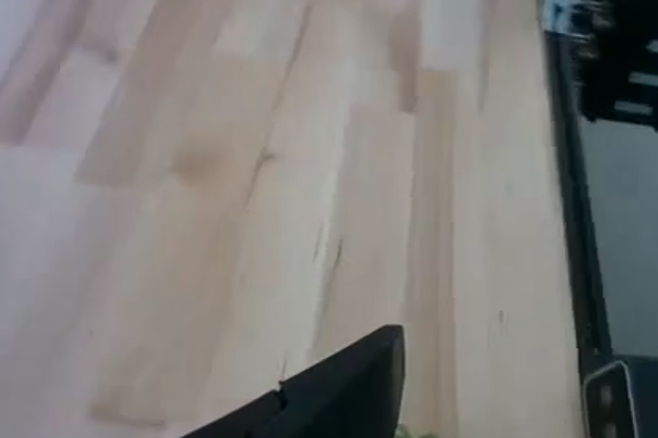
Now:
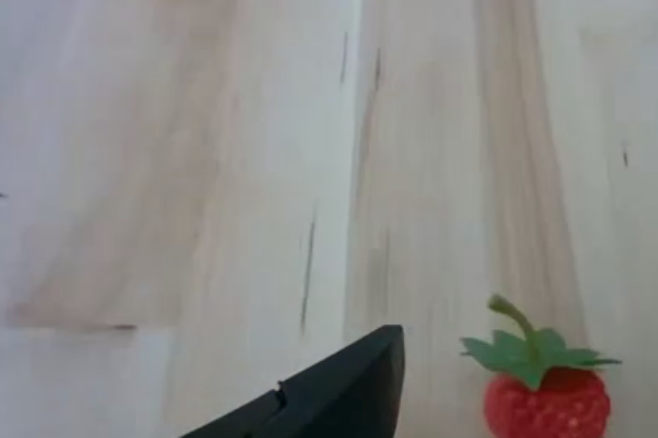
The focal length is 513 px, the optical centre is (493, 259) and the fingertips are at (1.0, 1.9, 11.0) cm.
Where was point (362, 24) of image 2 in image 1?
[332, 217]
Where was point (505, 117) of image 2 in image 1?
[423, 288]
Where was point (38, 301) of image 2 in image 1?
[108, 402]
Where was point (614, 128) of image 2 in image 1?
[496, 297]
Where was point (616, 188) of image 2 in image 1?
[492, 339]
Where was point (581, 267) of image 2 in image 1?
[460, 392]
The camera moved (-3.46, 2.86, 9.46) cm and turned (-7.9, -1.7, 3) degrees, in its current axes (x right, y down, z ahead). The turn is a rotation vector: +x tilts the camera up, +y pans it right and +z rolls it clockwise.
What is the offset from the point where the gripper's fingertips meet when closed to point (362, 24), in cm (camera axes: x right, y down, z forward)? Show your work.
Same point in image 1: (332, 217)
Lens distortion: small
Without the rotation = (332, 217) rotated by (7.9, 1.7, -3) degrees = (342, 154)
Shift in y = 154 - 24 = 130 px
Pixels from centre = 154 - 259 = -105 px
Depth = (focal length * move down - pixels from centre * move ahead) / shift = (513 * 2.86 - (-105) * 9.46) / 130 = (1467.18 - (-993.3)) / 130 = 2460.48 / 130 = 18.9 cm
Right of the camera = (x - centre x) * depth / focal length = (362 - 493) * 18.9 / 513 = -4.8 cm
Down from the camera = (y - centre y) * depth / focal length = (24 - 259) * 18.9 / 513 = -8.7 cm
Offset = (right, down, depth) - fingertips = (-4.8, -8.7, 18.9) - (1.0, 1.9, 11.0) = (-5.8, -10.6, 7.9) cm
Would the fingertips close on that exact spot? no
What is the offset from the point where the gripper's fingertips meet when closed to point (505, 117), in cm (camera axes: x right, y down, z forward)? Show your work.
Same point in image 1: (423, 288)
Lens distortion: small
Without the rotation = (423, 288) rotated by (7.9, 1.7, -3) degrees = (438, 220)
Shift in y = 220 - 117 = 103 px
Pixels from centre = 220 - 259 = -39 px
Depth = (focal length * move down - pixels from centre * move ahead) / shift = (513 * 2.86 - (-39) * 9.46) / 103 = (1467.18 - (-368.94)) / 103 = 1836.12 / 103 = 17.8 cm
Right of the camera = (x - centre x) * depth / focal length = (505 - 493) * 17.8 / 513 = 0.4 cm
Down from the camera = (y - centre y) * depth / focal length = (117 - 259) * 17.8 / 513 = -4.9 cm
Offset = (right, down, depth) - fingertips = (0.4, -4.9, 17.8) - (1.0, 1.9, 11.0) = (-0.6, -6.8, 6.8) cm
Would the fingertips close on that exact spot? no
